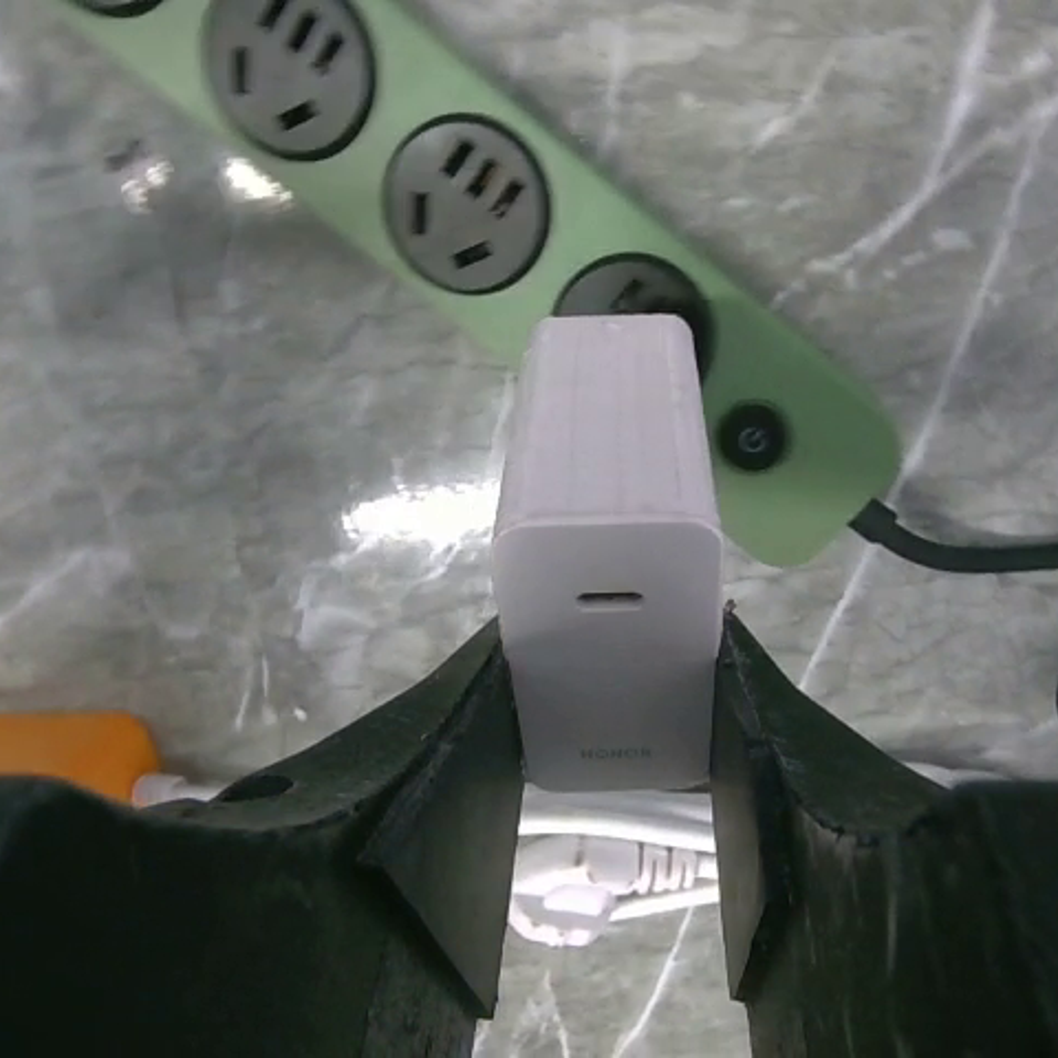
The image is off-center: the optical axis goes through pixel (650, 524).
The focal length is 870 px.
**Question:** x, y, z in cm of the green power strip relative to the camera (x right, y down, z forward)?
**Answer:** (3.4, -1.9, 19.6)

